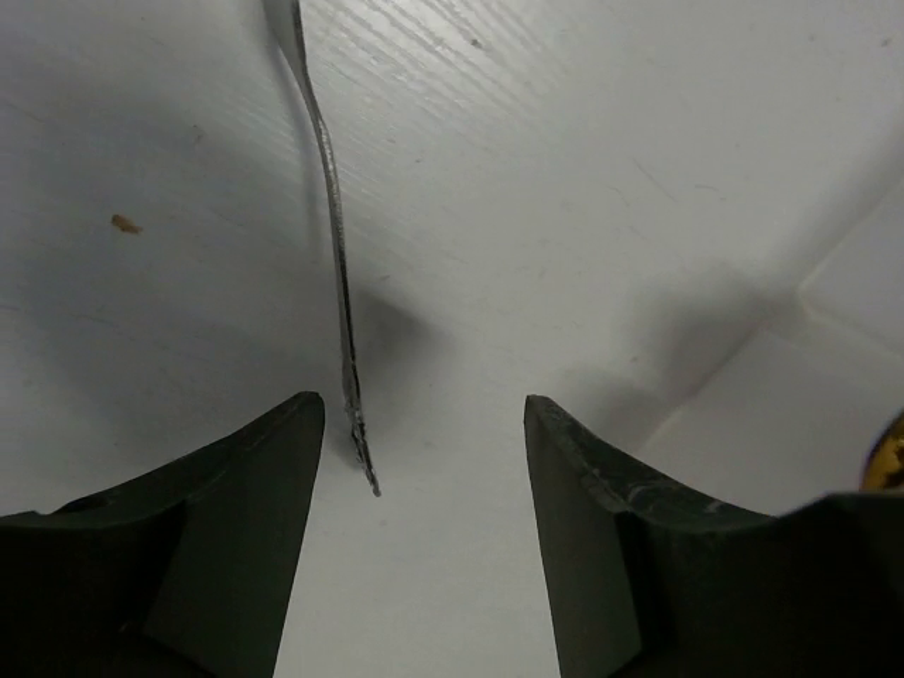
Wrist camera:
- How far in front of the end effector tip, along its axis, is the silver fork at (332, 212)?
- 4.5 cm or so.
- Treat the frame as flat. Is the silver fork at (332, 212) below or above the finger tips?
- The silver fork at (332, 212) appears above the finger tips in the frame.
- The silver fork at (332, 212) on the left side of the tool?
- yes
